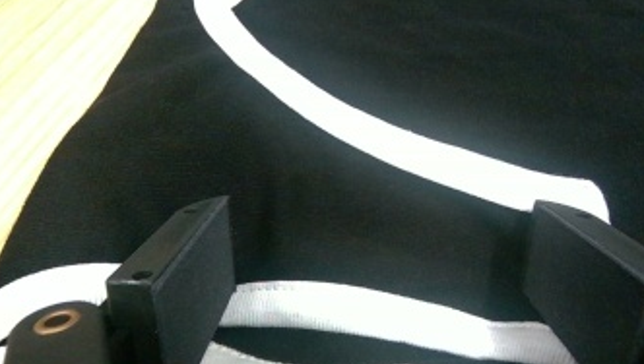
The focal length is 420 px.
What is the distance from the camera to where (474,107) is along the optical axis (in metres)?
0.132

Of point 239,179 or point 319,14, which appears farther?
point 319,14

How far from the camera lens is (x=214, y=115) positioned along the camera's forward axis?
114mm

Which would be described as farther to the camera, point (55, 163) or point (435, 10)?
point (435, 10)

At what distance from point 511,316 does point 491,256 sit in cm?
1.3

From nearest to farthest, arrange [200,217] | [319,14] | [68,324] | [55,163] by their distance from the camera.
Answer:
[68,324]
[200,217]
[55,163]
[319,14]

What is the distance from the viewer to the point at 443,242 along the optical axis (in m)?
0.092

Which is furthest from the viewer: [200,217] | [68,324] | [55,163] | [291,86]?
[291,86]

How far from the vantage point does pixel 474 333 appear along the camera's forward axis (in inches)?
3.23

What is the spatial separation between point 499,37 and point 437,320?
0.361 ft

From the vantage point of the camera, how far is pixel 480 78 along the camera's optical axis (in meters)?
0.138

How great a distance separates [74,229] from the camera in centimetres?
9.4

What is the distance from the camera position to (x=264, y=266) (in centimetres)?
9.2

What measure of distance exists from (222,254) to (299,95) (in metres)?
0.058

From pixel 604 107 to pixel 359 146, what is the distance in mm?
83

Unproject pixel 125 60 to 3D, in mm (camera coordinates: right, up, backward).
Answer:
(-64, 39, -140)

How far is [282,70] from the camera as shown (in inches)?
5.50

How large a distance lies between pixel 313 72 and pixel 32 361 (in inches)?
4.42

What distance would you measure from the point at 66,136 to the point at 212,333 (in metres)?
0.071

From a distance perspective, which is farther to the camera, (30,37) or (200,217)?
(30,37)

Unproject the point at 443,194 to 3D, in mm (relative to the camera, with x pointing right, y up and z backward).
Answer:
(33, -3, -114)

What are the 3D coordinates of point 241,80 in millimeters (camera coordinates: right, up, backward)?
(-23, 30, -124)

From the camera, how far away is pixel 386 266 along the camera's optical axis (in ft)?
0.297
